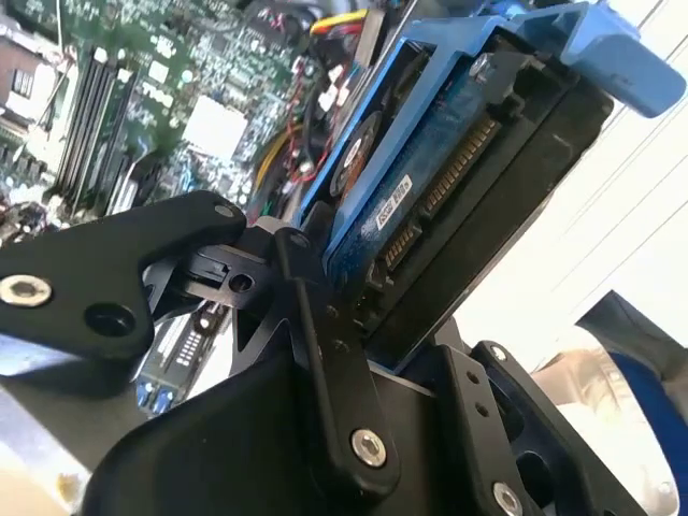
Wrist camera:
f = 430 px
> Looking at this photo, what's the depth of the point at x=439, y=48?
Close to 0.116 m.
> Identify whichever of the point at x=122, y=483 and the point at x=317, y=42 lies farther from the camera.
The more distant is the point at x=317, y=42.
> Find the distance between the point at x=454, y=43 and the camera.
Depth: 0.108 m.
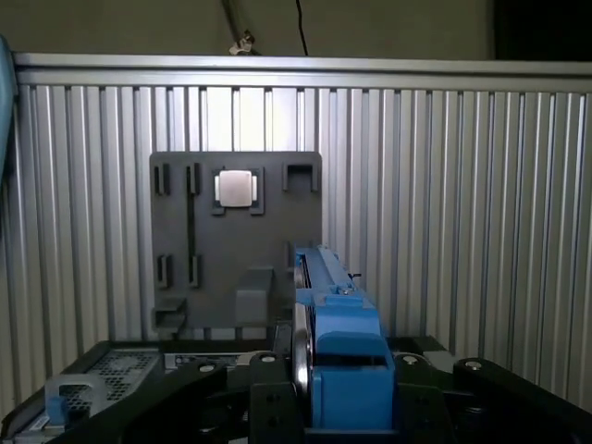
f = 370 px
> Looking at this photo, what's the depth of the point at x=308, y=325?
Close to 0.123 m.
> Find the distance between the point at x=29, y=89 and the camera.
Depth: 0.429 m.
